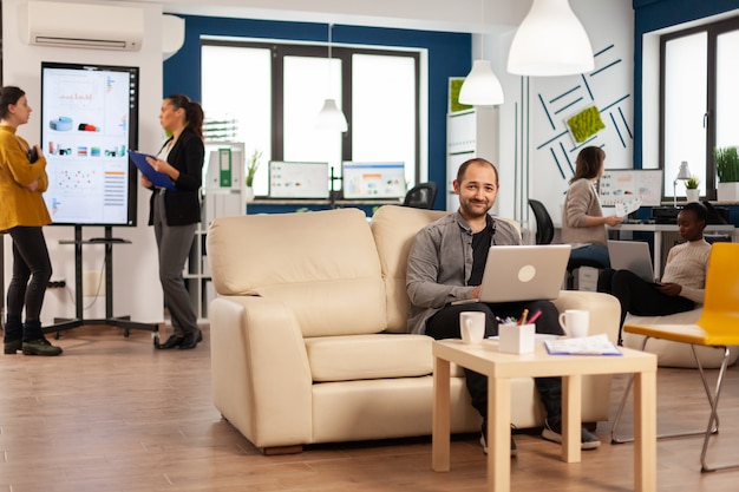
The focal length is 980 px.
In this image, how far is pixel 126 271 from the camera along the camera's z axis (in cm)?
689

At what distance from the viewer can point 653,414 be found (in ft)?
9.27

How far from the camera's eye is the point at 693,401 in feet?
14.5

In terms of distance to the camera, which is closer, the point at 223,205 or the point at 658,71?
the point at 223,205

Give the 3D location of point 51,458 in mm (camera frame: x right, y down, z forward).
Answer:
(-1096, 732, 3389)

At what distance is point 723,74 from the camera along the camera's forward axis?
27.3 ft

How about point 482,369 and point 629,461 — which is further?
point 629,461

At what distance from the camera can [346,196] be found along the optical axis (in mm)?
9438

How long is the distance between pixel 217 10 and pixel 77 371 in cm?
347

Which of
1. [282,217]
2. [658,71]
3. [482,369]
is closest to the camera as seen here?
[482,369]

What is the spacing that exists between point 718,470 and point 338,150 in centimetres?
699

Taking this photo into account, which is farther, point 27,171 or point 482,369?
point 27,171

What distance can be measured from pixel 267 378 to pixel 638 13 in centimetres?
672

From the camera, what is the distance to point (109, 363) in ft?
18.2

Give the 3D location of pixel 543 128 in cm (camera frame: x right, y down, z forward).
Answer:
(154, -105, 873)

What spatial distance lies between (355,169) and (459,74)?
1554 millimetres

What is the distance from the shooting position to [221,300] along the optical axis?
148 inches

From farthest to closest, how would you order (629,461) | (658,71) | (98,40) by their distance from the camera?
(658,71), (98,40), (629,461)

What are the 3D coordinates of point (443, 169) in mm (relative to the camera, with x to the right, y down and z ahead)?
(747, -777, 9961)

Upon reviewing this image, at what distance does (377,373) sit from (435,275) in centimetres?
50

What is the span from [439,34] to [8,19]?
454cm

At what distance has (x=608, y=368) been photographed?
278 cm

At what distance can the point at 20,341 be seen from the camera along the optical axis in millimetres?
5926
